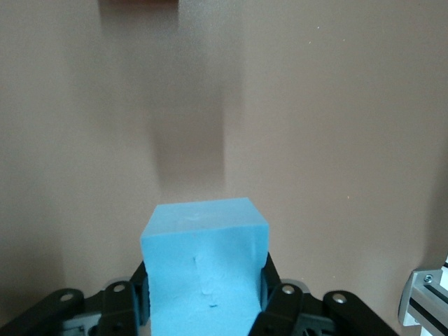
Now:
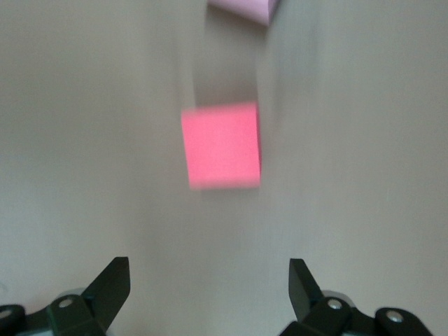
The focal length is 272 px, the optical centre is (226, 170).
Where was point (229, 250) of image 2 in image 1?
[145, 113]
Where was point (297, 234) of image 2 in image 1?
[228, 85]
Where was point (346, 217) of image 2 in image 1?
[279, 60]
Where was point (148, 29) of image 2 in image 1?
out of view
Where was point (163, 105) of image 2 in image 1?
out of view
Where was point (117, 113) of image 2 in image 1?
out of view
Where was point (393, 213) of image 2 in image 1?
[324, 54]
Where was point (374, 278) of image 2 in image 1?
[311, 136]
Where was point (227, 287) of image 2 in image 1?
[145, 168]
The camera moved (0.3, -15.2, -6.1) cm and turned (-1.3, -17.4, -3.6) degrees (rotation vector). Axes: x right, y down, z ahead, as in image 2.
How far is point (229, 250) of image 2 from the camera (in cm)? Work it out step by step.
Same point in image 1: (145, 113)
Lens distortion: small
Without the rotation = (145, 113) rotated by (1.3, 17.4, 3.6) degrees = (233, 107)
Parallax in y = 107 − 250 = -143 px
Pixels from centre = 107 − 170 = -63 px
Depth = (focal length × move down − pixels from centre × move ahead) ÷ parallax = (272 × (-15.2) − (-63) × (-6.1)) ÷ (-143) = (-4134.4 − 384.3) ÷ (-143) = -4518.7 ÷ (-143) = 31.6 cm
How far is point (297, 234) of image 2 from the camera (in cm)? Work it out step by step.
Same point in image 1: (228, 85)
Lens distortion: small
Without the rotation = (228, 85) rotated by (1.3, 17.4, 3.6) degrees = (320, 76)
Parallax in y = 76 − 234 = -158 px
Pixels from centre = 76 − 170 = -94 px
Depth = (focal length × move down − pixels from centre × move ahead) ÷ parallax = (272 × (-15.2) − (-94) × (-6.1)) ÷ (-158) = (-4134.4 − 573.4) ÷ (-158) = -4707.8 ÷ (-158) = 29.8 cm
